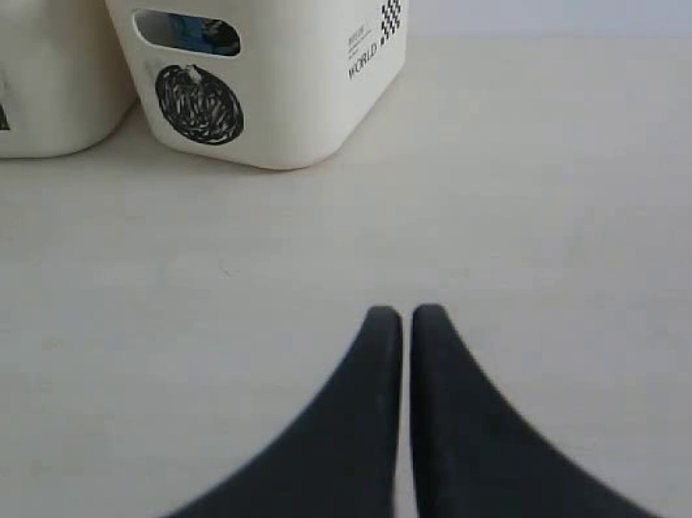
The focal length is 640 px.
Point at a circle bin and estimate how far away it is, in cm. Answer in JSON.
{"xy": [301, 87], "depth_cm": 42.5}
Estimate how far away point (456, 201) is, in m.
0.44
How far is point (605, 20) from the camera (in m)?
0.65
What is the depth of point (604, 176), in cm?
46.3
